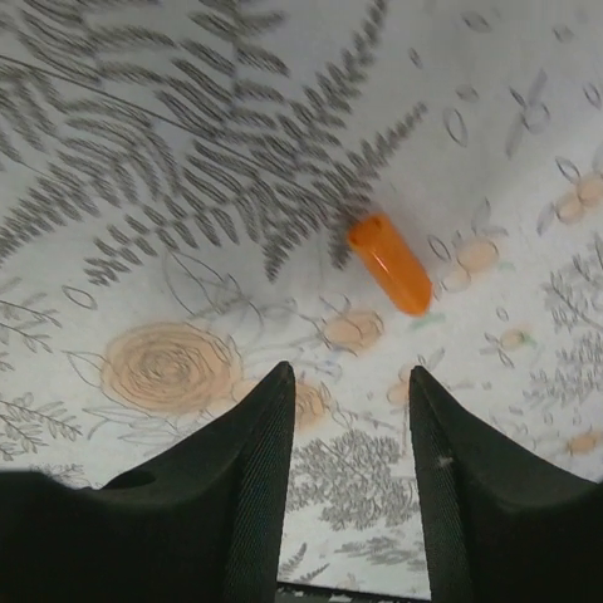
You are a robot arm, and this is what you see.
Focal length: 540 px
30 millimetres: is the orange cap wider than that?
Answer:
nope
